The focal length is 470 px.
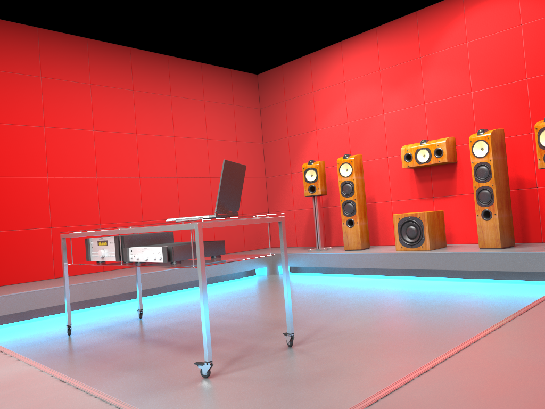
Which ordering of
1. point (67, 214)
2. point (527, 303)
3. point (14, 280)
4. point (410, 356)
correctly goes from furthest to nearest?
point (67, 214), point (14, 280), point (527, 303), point (410, 356)

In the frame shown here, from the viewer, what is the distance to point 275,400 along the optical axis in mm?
1742

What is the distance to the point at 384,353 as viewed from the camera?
7.20ft

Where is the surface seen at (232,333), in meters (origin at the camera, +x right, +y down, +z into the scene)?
(-0.24, 0.77, 2.84)

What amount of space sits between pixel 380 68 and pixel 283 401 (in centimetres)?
447

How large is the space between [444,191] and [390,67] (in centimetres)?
152

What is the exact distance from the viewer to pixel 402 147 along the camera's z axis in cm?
500

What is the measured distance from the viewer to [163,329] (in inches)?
121

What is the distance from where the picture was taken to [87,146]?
4.96m

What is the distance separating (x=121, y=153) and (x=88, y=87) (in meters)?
0.77

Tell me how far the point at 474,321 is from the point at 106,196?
386cm

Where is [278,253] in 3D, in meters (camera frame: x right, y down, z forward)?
(0.07, 0.58, 5.54)

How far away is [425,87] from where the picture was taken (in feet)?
16.4

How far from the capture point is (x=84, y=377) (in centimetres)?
220

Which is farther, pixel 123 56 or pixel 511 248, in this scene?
pixel 123 56

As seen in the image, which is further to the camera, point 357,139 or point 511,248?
point 357,139

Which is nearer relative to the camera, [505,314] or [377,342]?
[377,342]

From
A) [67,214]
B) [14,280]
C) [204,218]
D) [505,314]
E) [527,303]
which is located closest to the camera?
[204,218]

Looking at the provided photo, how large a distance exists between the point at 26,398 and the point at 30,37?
14.4 feet

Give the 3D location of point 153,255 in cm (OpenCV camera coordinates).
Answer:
(-60, 26, 238)

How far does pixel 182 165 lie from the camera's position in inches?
228

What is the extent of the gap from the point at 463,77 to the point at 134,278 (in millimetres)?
3753

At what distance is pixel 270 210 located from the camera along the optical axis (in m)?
6.73
